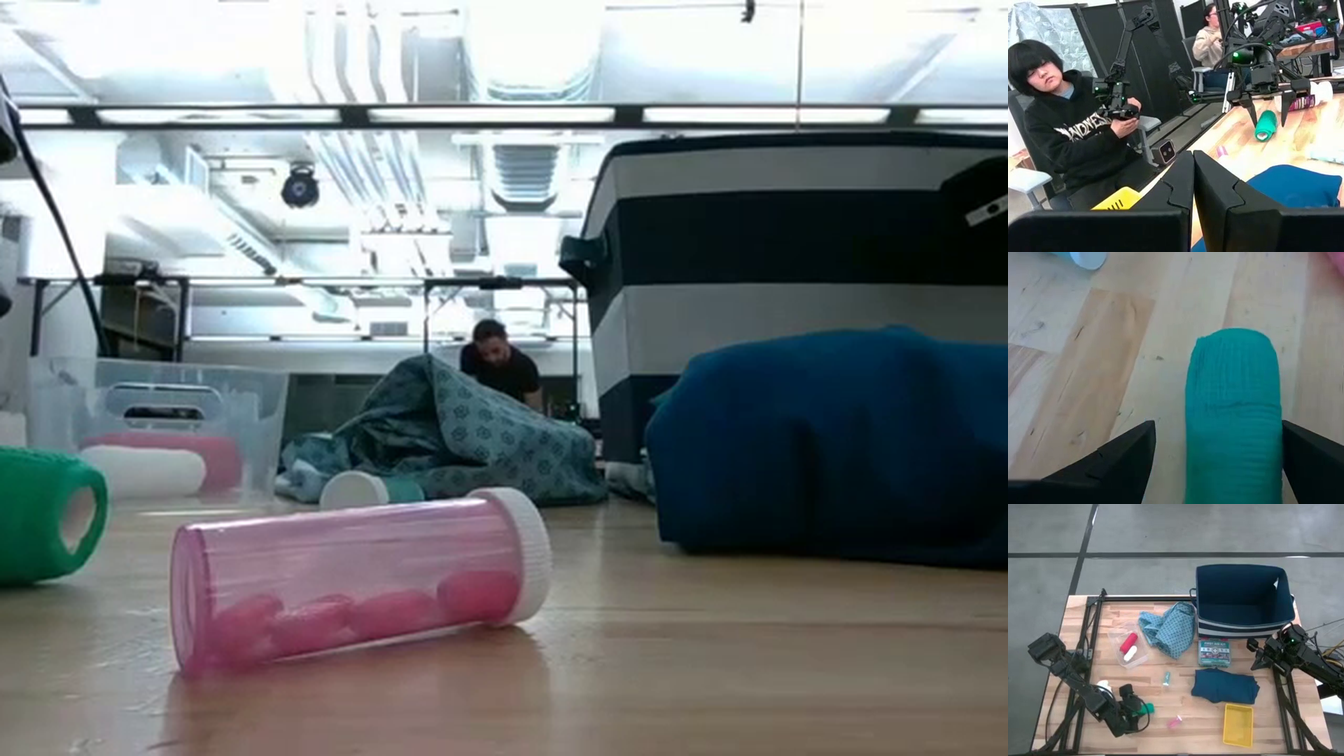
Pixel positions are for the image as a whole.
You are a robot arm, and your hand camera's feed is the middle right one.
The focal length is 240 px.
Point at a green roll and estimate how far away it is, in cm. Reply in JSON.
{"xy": [1234, 414], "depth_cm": 9.4}
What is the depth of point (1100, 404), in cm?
12.6
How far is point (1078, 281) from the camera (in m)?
0.15
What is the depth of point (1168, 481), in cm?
11.4
